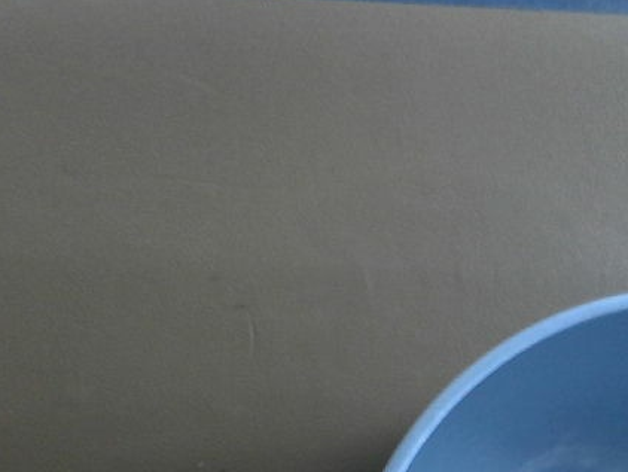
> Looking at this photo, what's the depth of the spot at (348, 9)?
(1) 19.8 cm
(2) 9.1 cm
(1) 19.8 cm
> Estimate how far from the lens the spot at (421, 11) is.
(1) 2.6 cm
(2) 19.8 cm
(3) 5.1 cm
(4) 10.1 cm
(2) 19.8 cm
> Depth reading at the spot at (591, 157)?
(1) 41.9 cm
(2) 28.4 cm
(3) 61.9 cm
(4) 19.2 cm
(4) 19.2 cm
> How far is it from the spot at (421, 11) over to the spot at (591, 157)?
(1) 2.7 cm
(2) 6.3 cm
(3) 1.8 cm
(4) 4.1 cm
(2) 6.3 cm
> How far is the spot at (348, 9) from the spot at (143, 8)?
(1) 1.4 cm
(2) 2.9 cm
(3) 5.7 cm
(3) 5.7 cm
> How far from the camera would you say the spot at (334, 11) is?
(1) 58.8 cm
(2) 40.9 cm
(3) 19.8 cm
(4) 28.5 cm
(3) 19.8 cm
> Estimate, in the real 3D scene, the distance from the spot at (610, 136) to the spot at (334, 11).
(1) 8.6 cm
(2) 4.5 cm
(1) 8.6 cm
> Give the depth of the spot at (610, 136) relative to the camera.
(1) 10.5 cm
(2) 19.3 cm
(2) 19.3 cm
